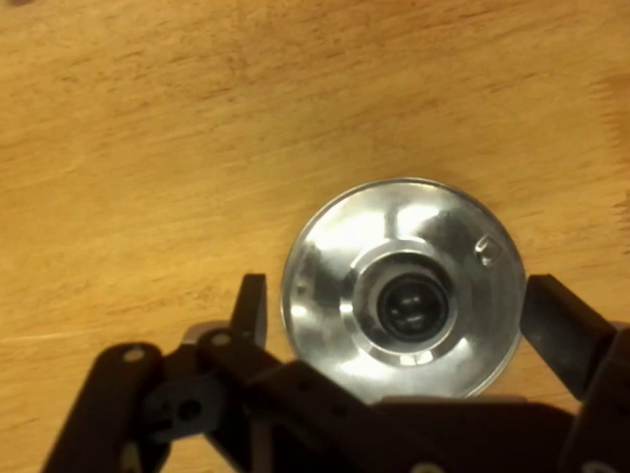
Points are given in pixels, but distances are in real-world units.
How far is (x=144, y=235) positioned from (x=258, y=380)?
12.4 cm

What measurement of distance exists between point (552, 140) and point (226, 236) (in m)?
0.133

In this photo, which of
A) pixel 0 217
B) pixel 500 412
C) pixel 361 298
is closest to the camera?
pixel 500 412

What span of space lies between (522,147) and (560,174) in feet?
0.058

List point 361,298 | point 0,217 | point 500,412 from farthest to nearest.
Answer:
1. point 0,217
2. point 361,298
3. point 500,412

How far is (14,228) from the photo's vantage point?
201mm

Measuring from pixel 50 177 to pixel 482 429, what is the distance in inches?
7.41

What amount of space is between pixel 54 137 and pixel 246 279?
4.41 inches

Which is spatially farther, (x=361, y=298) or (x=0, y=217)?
(x=0, y=217)

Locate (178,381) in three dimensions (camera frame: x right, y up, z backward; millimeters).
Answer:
(-31, -33, -109)

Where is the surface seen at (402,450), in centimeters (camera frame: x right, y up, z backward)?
(1.3, -3.2, -7.2)

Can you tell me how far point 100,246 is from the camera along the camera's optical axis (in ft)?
0.653

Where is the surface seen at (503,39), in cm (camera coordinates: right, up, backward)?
(7.2, 7.6, -18.6)

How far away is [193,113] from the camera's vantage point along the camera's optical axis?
0.636 ft

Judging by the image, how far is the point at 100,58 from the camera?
0.195m

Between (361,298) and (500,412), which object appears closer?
(500,412)

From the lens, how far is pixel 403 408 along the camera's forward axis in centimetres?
9.3

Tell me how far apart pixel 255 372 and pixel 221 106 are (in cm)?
12.6

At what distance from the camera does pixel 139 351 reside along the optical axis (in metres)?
0.107

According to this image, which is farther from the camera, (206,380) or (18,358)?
(18,358)

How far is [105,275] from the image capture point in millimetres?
200

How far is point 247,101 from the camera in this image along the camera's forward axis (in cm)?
19.2

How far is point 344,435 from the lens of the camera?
77mm
